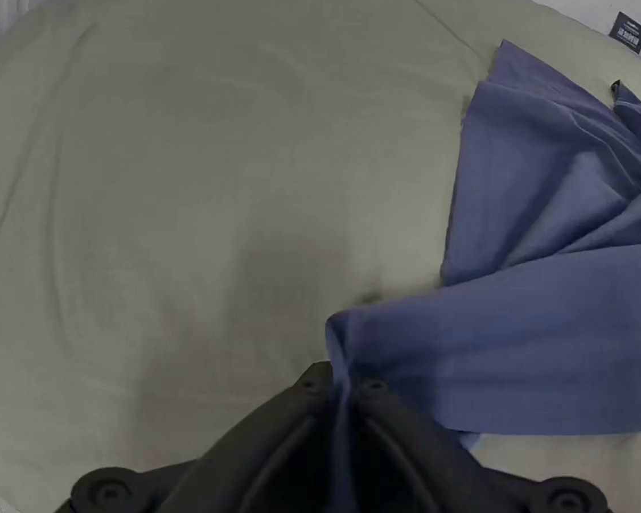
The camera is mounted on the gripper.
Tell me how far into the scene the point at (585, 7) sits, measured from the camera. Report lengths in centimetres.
60.2
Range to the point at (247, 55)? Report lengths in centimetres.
22.0
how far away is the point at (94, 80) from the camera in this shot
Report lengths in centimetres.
20.4
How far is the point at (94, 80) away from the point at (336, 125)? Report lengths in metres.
0.216
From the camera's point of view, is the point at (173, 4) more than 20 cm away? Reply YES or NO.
YES
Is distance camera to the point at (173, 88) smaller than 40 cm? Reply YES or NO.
YES
